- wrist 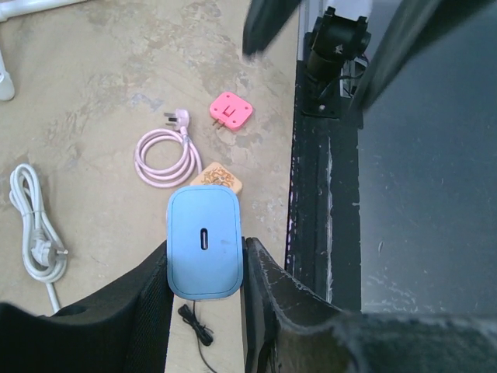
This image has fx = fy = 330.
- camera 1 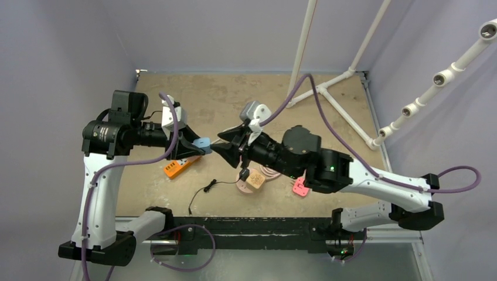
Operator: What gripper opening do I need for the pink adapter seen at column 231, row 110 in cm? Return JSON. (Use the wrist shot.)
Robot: {"value_cm": 6.5}
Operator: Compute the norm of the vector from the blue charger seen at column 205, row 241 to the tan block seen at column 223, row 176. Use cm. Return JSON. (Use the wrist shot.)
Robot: {"value_cm": 32.8}
